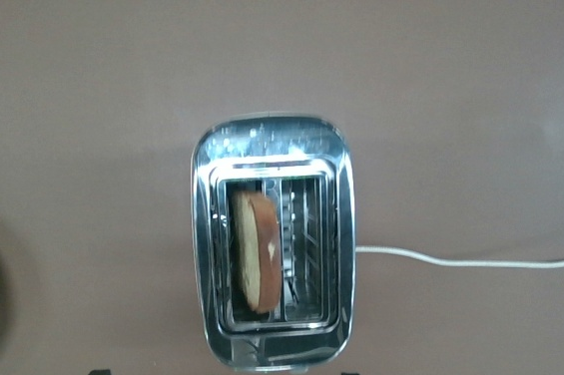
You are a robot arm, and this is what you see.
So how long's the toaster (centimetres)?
24.9 centimetres
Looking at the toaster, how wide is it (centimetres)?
15.5 centimetres
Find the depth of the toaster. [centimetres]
35.5 centimetres
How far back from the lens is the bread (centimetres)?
32.2 centimetres
